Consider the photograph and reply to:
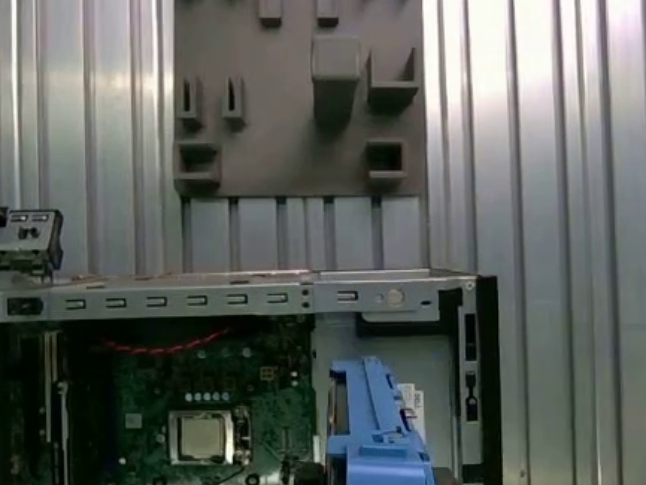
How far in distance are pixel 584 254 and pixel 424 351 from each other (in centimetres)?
23.4

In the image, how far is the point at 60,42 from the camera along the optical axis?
500 millimetres

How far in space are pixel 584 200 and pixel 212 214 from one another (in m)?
0.314

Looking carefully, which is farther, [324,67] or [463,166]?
[463,166]

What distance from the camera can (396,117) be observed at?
0.491 metres

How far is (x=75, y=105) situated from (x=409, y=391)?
36.4cm

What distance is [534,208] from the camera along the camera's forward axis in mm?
494

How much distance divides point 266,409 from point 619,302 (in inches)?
12.22

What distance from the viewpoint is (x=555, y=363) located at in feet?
1.614

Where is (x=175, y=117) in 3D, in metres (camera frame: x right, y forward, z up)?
(-0.119, 0.481, 0.101)

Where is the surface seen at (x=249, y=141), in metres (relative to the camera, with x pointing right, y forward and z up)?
(-0.060, 0.489, 0.083)

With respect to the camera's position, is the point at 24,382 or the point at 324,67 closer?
the point at 324,67

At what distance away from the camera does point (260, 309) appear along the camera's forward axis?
0.321 metres

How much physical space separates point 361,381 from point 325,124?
0.315 meters

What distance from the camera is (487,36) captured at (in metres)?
0.497

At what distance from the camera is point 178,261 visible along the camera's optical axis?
49.4 centimetres

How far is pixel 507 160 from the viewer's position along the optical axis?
49.5 centimetres

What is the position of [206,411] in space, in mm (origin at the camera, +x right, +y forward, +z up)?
(-92, 471, -134)

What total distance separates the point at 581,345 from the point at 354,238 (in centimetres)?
21.3

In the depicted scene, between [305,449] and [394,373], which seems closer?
[394,373]

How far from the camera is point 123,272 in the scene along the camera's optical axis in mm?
495
